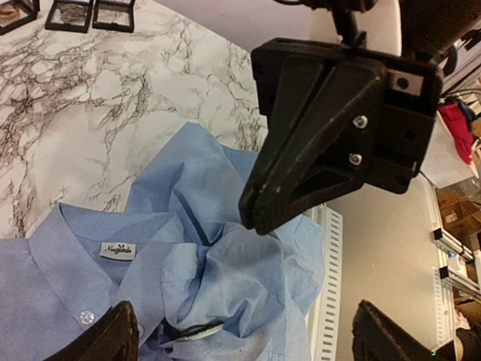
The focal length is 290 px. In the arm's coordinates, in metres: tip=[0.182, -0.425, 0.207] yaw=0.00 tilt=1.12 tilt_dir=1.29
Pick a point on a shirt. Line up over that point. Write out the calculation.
Shirt: pixel (201, 269)
Going straight down, the gripper lands at: (156, 330)
Error right in the image: about 0.025 m
Error up in the image: about 0.048 m
Image right, in the arm's axes = (cos(yaw), sin(yaw)) = (cos(0.00), sin(0.00)) = (1.000, 0.000)
Image up, in the arm's axes = (-sin(yaw), cos(yaw)) = (0.000, 1.000)
Move = error right * image right + error up * image up = 0.025 * (1.000, 0.000) + 0.048 * (0.000, 1.000) = (0.025, 0.048) m
New position = tip + move = (0.182, -0.425) + (0.025, 0.048) = (0.207, -0.377) m
Length of the move = sqrt(0.025^2 + 0.048^2) = 0.054 m
Lined up before the move (within 0.02 m)? 0.054 >= 0.02, so no
